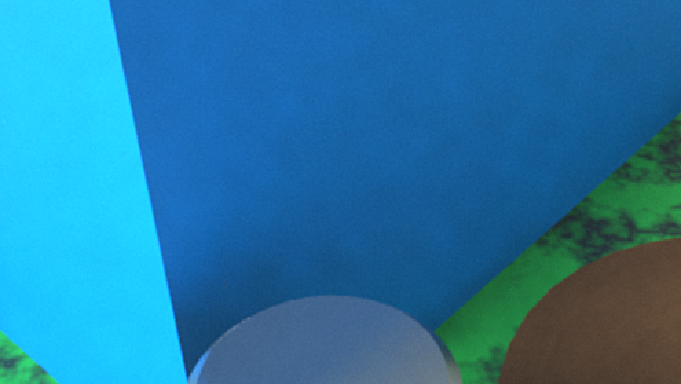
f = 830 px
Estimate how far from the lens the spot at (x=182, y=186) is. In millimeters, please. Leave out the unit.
240
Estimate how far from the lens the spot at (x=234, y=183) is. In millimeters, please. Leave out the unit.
256
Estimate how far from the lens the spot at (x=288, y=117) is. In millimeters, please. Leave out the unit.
262
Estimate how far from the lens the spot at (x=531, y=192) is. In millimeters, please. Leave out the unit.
416
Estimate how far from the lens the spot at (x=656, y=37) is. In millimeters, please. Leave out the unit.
469
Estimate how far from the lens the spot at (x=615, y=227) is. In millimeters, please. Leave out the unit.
447
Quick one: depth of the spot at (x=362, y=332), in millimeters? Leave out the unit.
234
